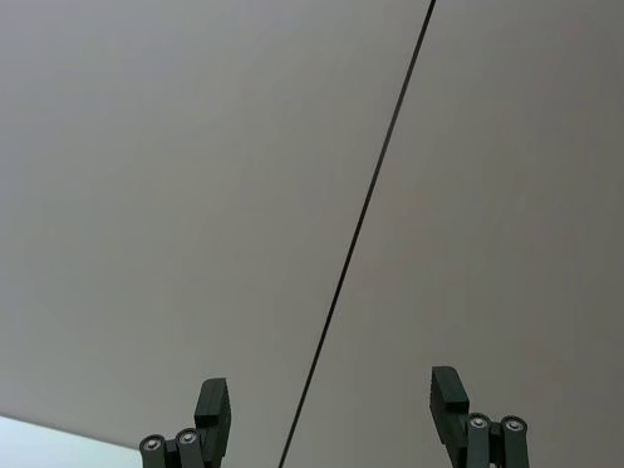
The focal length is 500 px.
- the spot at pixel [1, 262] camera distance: 463 mm
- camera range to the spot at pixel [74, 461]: 456 mm
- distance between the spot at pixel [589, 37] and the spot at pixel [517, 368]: 307 mm
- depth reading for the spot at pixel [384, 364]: 479 mm
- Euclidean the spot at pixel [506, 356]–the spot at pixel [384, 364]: 118 mm
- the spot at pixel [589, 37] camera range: 417 mm
